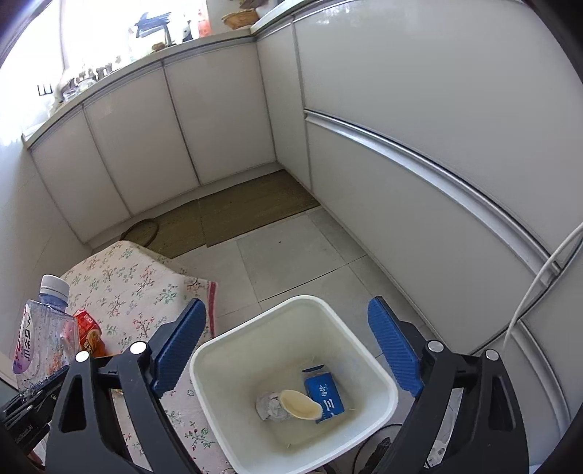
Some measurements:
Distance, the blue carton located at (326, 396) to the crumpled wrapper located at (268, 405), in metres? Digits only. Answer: 0.121
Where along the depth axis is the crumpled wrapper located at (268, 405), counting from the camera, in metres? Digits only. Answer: 0.360
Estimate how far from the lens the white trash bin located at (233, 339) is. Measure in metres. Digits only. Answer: 0.300
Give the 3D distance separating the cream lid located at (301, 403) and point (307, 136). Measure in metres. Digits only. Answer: 0.720
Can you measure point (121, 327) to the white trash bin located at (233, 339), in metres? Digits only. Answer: 0.232
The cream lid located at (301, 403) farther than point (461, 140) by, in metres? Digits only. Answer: 0.125
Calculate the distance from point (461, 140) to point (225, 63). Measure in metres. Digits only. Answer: 0.917
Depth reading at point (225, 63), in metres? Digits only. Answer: 0.695
